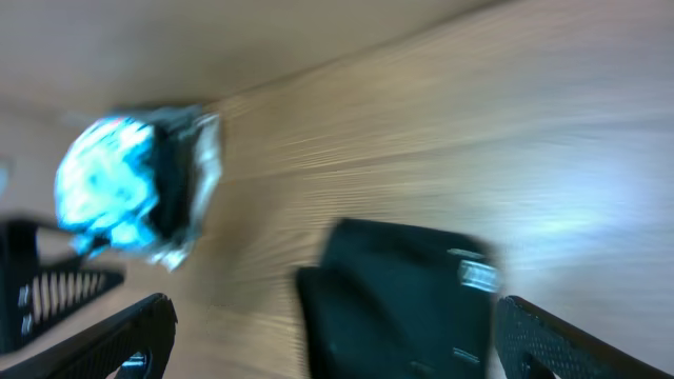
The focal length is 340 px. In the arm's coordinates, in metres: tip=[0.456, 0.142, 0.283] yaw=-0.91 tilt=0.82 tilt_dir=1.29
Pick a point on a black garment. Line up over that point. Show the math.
Black garment: pixel (392, 310)
Where the gripper would land: (490, 274)
Offset right in the picture ≈ -0.097 m
Offset up in the picture ≈ -0.039 m
Picture right, in the arm's axes = (cos(yaw), sin(yaw)) = (cos(-0.91), sin(-0.91)) = (0.614, -0.790)
Picture up, in the arm's axes = (-sin(yaw), cos(yaw)) = (0.790, 0.614)
Move = offset right * picture right + offset up * picture up = -0.097 * (0.614, -0.790) + (-0.039) * (0.790, 0.614) = (-0.090, 0.053) m
New position = tip + move = (0.456, 0.142) + (-0.090, 0.053) = (0.366, 0.195) m
Distance to move = sqrt((-0.090)^2 + 0.053^2) = 0.104 m
Lined up before moving (within 0.02 m)? 0.104 >= 0.02, so no
